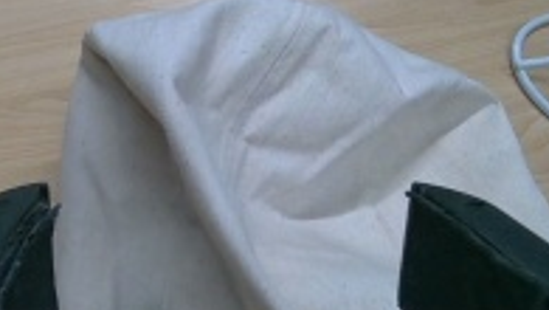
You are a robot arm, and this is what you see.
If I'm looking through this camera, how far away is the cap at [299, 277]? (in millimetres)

about 211 mm

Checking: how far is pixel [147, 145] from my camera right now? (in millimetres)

about 228 mm

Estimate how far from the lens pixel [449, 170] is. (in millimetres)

about 283 mm

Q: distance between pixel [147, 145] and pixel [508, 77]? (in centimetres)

about 24.7 cm

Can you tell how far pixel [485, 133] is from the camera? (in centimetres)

about 28.7 cm

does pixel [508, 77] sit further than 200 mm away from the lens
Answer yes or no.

yes

